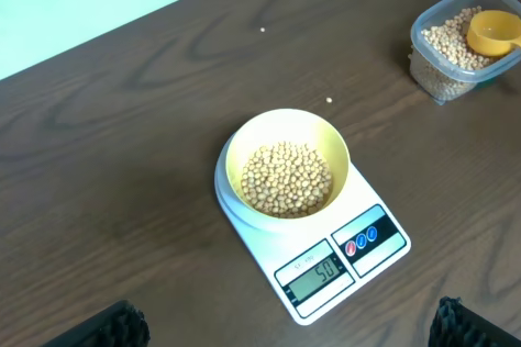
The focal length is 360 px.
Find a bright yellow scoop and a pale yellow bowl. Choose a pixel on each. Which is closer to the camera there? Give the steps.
Bright yellow scoop: pixel (498, 28), depth ≈ 45.4 cm
Pale yellow bowl: pixel (292, 125), depth ≈ 38.0 cm
Depths: 38.0 < 45.4
Closer to the camera: pale yellow bowl
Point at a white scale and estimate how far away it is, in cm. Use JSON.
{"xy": [322, 261], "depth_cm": 37.6}
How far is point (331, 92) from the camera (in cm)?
48.5
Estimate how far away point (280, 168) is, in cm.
38.2
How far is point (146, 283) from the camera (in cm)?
37.5
